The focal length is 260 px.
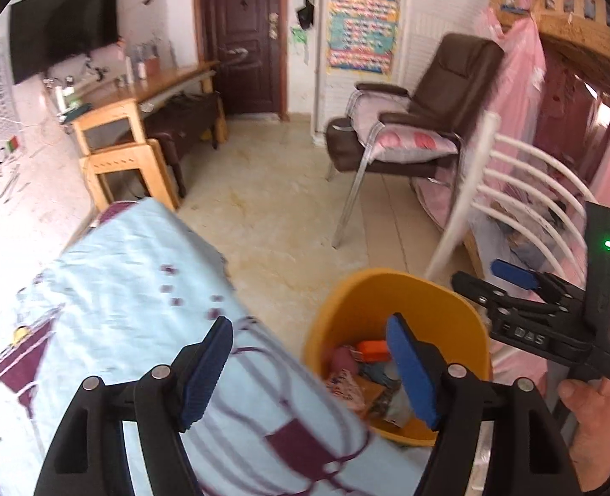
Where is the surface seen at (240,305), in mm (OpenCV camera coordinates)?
(-49, 43, 189)

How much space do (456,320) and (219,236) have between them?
118.0 cm

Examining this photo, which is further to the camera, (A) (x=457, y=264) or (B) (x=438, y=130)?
(A) (x=457, y=264)

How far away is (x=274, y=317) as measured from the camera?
981 mm

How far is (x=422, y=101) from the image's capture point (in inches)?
41.10

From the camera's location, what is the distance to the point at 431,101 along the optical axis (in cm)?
97.2

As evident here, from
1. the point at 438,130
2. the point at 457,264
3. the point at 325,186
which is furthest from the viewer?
the point at 325,186

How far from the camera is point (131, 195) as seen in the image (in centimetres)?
149.7

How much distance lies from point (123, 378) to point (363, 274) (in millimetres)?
289

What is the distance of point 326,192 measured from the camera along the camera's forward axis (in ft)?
5.075

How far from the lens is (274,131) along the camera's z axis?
2198mm

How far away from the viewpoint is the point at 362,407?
33.4 centimetres

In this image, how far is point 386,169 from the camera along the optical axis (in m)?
0.960

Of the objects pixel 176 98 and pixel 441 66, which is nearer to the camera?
pixel 441 66

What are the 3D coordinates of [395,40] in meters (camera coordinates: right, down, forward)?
(0.626, -1.458, 1.309)

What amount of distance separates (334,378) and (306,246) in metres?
0.901

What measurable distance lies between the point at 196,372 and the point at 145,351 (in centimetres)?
11.3

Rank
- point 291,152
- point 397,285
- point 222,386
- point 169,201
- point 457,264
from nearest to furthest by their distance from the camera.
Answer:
1. point 222,386
2. point 397,285
3. point 457,264
4. point 169,201
5. point 291,152

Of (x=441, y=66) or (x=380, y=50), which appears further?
(x=380, y=50)

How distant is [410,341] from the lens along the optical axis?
0.085 m

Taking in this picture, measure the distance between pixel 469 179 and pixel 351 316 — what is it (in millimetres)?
315

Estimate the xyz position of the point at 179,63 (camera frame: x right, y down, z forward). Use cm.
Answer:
(-126.7, -186.8, 190.7)

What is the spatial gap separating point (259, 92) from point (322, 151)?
3.461 ft
